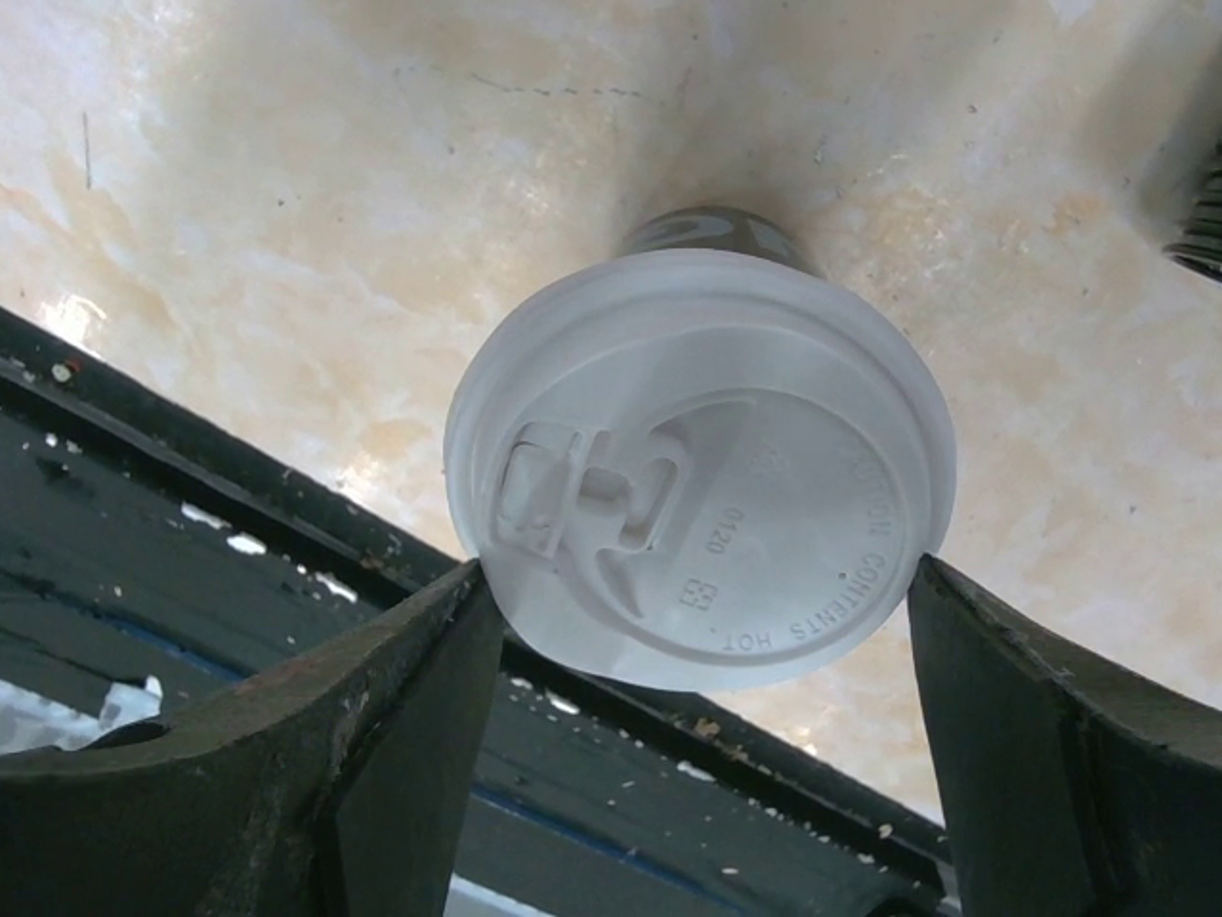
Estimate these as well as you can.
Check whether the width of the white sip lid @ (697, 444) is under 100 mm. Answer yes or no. yes
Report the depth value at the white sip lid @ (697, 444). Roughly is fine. 5 in
